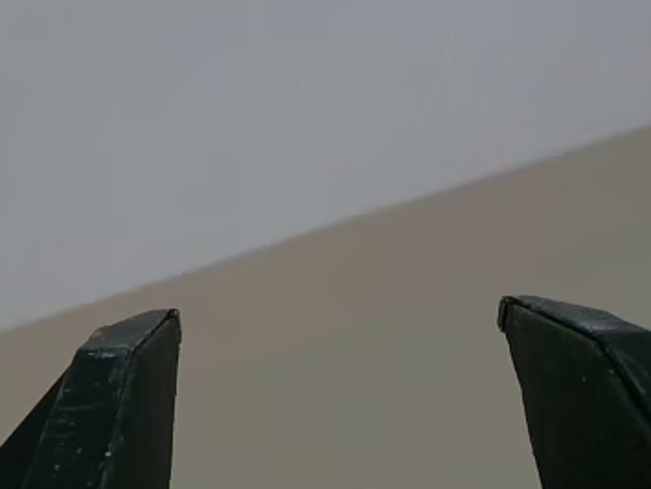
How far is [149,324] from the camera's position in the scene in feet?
0.286

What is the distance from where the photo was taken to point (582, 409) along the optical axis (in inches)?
3.26

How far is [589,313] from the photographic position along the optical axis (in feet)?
0.293

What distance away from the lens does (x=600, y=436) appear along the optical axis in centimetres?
7.8

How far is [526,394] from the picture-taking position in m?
0.101

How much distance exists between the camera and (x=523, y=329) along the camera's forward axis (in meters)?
0.100

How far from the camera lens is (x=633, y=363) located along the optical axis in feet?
0.251

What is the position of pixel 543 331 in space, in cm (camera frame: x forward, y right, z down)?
(9.3, 2.7, 1.1)

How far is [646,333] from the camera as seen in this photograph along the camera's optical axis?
0.081 metres

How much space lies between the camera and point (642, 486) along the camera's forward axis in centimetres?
7.0
